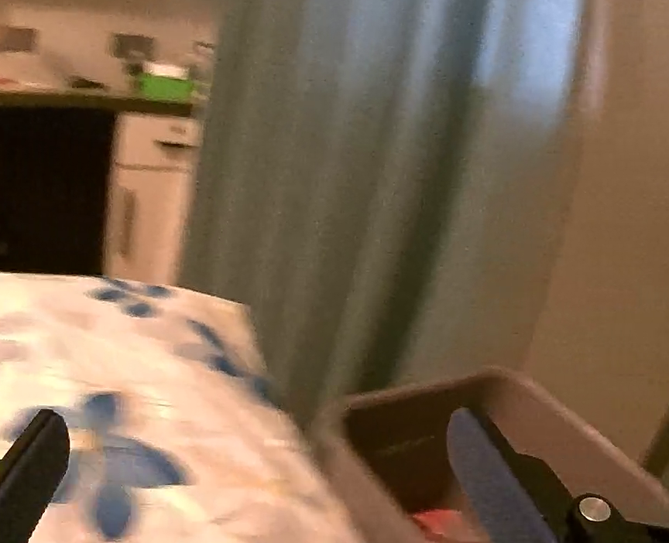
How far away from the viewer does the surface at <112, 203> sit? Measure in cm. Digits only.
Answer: 119.9
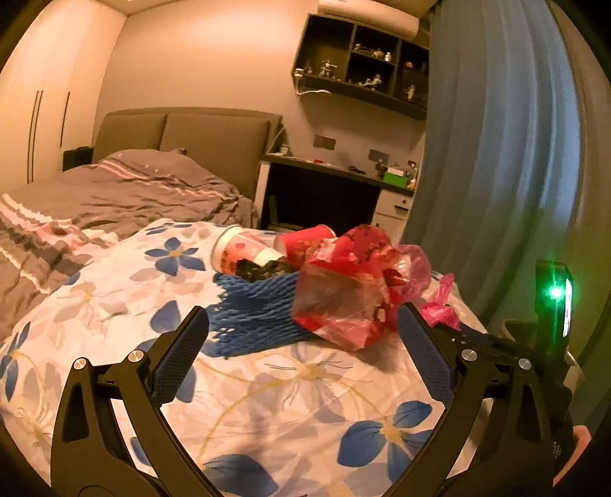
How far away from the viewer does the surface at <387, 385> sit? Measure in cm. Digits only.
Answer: 17.4
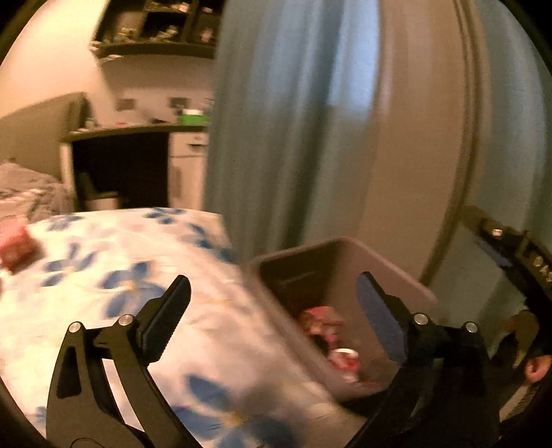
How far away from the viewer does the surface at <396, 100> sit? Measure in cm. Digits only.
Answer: 33.1
